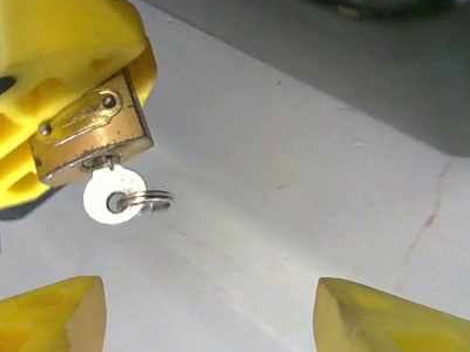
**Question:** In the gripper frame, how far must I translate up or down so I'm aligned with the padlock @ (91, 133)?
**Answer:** up: 2.2 cm

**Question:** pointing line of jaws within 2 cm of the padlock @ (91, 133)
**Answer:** no

